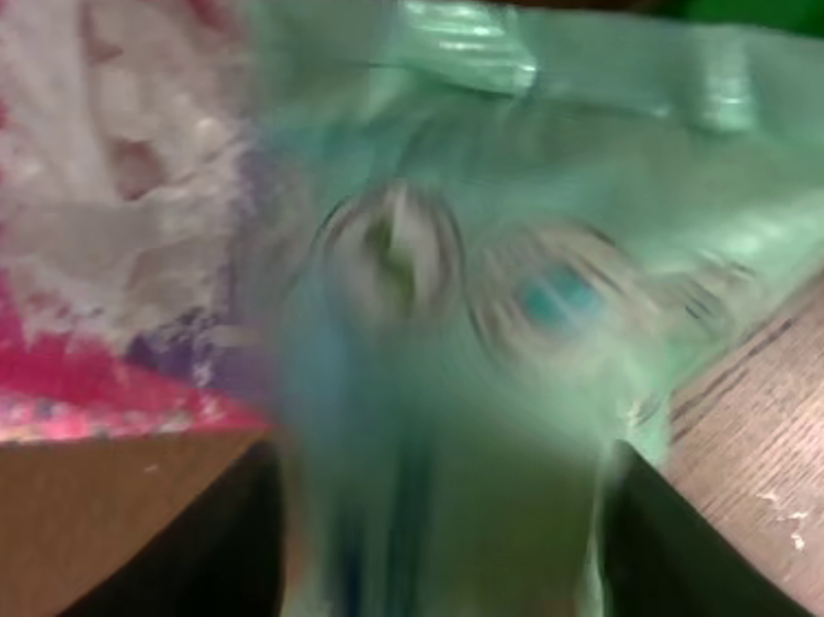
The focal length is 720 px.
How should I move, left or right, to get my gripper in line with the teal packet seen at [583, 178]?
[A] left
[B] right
[B]
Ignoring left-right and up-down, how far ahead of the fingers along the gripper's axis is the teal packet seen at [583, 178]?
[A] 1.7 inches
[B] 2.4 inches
[A]
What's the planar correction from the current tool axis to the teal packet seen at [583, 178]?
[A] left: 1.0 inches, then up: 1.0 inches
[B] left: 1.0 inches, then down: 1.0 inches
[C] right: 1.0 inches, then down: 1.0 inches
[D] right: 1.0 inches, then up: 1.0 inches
[D]
